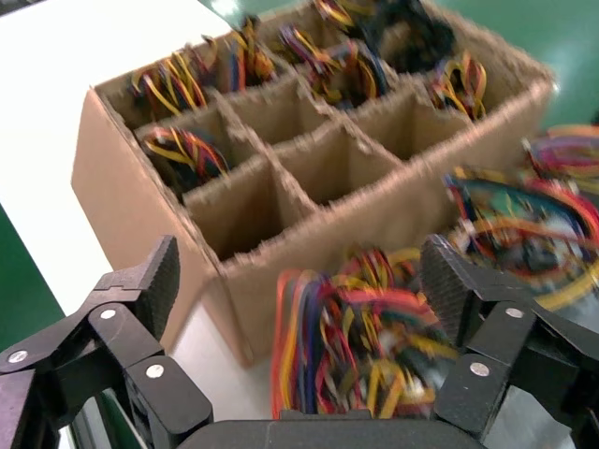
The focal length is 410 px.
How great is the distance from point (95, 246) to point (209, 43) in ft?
1.192

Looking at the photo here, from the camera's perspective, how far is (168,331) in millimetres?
322

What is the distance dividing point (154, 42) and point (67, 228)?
1.651 ft

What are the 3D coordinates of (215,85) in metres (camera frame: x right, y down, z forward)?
(-0.088, -0.145, 0.421)

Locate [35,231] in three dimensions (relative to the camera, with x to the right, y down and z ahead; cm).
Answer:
(-41.8, 1.1, 61.4)

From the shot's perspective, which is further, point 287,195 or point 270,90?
point 270,90

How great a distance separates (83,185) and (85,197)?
0.042 feet

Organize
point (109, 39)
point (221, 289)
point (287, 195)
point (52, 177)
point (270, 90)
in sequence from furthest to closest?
1. point (109, 39)
2. point (52, 177)
3. point (270, 90)
4. point (287, 195)
5. point (221, 289)

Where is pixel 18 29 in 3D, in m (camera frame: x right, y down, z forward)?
(-0.653, -0.454, 0.901)

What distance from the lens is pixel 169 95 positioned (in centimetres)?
39.1

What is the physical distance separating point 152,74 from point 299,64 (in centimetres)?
16.6

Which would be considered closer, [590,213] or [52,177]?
[590,213]

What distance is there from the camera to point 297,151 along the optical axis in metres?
0.383

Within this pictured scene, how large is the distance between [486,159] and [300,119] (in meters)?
0.191

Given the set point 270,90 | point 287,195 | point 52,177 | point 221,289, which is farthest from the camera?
point 52,177

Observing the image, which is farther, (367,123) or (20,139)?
(20,139)

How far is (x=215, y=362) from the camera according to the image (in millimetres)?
499

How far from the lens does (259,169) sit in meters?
0.366

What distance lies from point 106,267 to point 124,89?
0.963 ft

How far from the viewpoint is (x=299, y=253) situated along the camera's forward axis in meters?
0.309

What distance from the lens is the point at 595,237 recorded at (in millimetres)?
293

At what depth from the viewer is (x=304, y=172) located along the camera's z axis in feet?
1.334

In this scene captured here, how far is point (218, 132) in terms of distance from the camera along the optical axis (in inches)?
16.20
